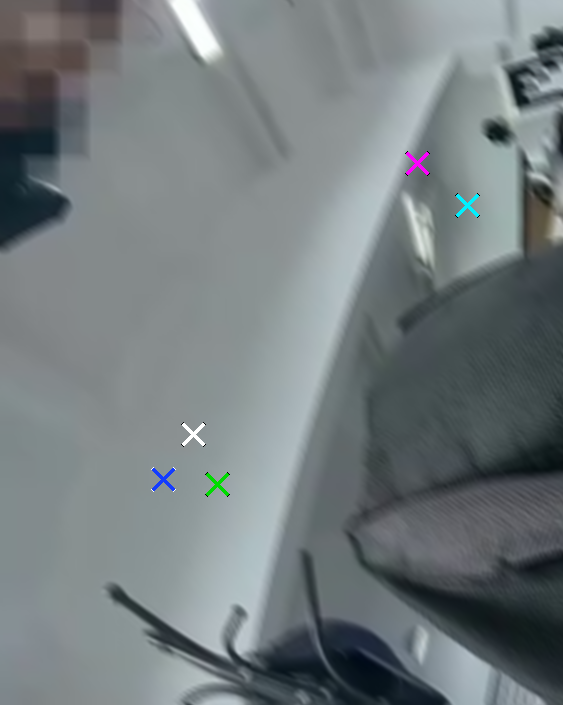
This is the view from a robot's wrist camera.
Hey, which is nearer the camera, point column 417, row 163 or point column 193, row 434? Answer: point column 193, row 434
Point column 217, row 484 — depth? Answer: roughly 1.80 m
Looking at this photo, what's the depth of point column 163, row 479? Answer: roughly 2.04 m
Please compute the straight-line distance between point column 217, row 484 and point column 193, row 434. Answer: roughly 0.40 m
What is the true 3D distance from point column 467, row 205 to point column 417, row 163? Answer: roughly 2.58 m
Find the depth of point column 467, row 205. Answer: roughly 5.18 m
